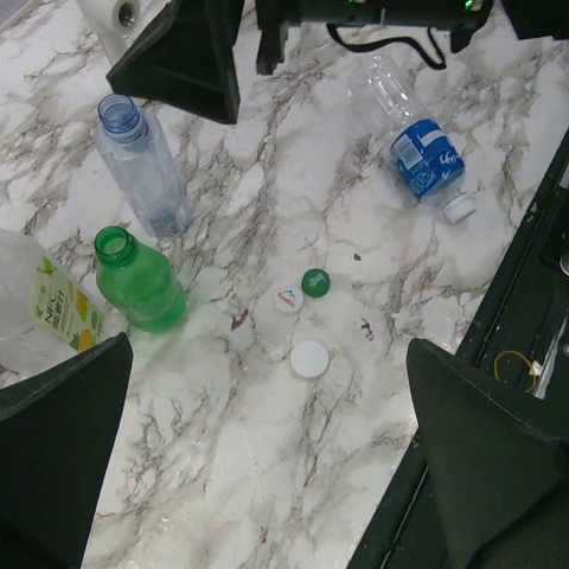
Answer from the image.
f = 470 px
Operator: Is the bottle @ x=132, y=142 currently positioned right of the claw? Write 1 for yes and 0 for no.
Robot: 0
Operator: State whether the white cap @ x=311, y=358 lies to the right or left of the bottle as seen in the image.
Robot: right
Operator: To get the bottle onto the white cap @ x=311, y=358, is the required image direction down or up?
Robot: down
